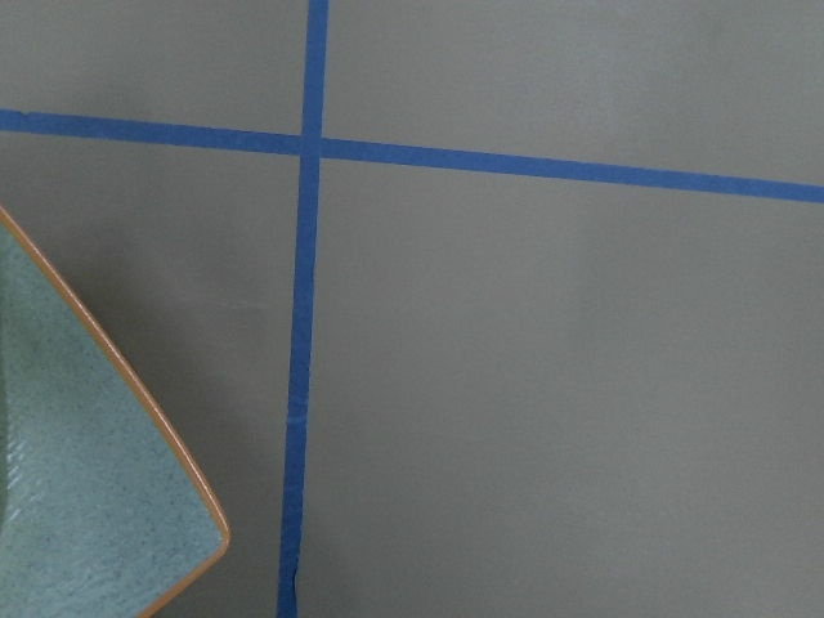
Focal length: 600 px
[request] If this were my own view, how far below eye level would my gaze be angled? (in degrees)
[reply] 81°
